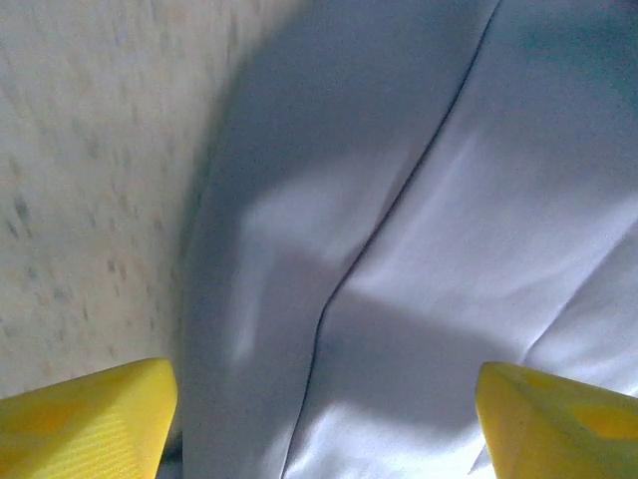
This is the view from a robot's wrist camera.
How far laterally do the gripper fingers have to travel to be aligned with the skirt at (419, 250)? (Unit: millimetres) Around 35 millimetres right.
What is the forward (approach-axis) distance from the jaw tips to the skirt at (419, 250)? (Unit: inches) That'd be 2.3 inches.
